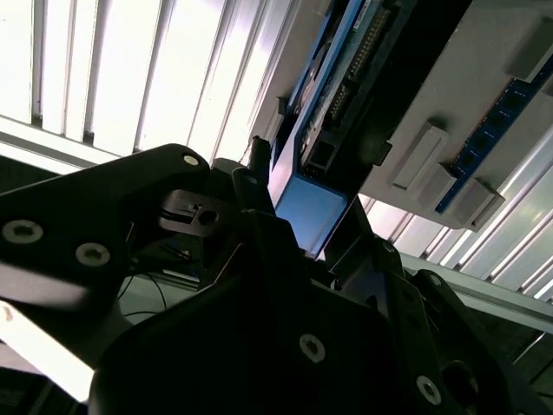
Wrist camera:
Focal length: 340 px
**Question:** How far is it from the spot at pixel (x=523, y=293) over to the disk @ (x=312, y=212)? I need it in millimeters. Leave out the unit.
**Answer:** 350

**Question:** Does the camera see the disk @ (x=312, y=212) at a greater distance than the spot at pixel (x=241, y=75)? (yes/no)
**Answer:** no

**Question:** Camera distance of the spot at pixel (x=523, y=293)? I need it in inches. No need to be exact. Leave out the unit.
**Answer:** 14

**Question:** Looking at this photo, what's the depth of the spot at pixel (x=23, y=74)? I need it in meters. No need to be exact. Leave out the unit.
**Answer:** 0.25

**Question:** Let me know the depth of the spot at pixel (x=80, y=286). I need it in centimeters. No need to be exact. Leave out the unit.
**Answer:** 6

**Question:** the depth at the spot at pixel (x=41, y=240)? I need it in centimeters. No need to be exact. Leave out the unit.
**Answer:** 6

